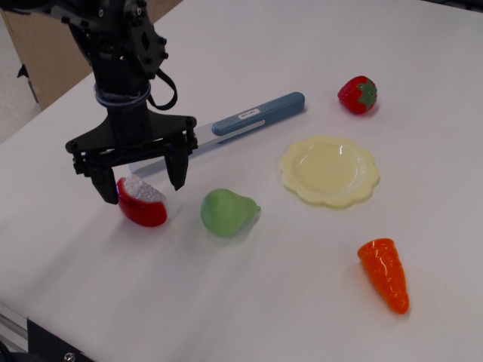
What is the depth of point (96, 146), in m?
0.35
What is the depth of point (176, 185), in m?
0.41
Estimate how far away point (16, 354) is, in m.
0.26
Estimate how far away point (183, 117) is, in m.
0.38
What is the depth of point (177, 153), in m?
0.38
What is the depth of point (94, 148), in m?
0.35
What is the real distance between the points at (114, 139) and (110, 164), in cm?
2.5
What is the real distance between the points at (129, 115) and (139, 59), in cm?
5.2
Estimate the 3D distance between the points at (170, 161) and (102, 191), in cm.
6.2
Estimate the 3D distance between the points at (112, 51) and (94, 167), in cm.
10.0
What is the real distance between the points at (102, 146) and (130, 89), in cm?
6.1
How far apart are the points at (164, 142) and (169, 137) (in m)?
0.007
